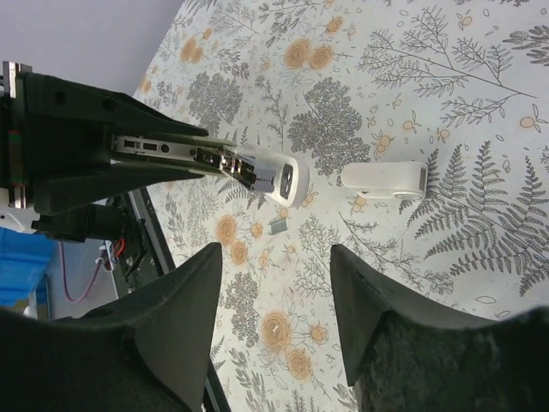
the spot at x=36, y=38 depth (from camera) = 25 inches.
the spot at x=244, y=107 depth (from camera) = 18 inches.
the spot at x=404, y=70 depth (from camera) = 12 inches.
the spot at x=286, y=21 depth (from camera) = 17 inches.
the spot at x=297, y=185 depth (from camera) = 8 inches.
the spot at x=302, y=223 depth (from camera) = 14 inches.
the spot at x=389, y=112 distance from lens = 12 inches.
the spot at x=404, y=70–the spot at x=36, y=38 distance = 27 inches.
